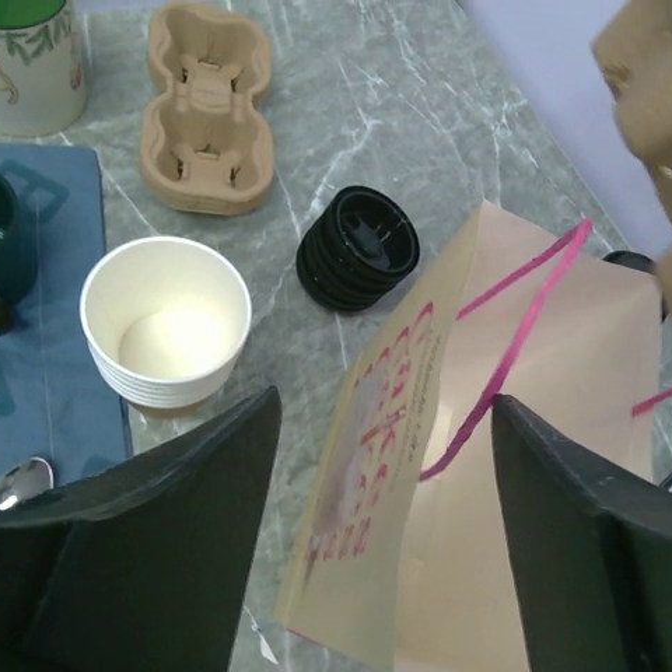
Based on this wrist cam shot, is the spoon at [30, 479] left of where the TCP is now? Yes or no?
Yes
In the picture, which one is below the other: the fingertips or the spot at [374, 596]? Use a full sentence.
In the picture, the spot at [374, 596] is below the fingertips.
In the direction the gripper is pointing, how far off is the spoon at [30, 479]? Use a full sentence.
The forward offset of the spoon at [30, 479] from the gripper's fingertips along the gripper's pointing direction is 7.4 cm.
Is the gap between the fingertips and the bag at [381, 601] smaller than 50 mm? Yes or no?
No
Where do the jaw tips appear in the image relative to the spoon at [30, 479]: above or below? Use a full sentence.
The jaw tips appear above the spoon at [30, 479] in the image.
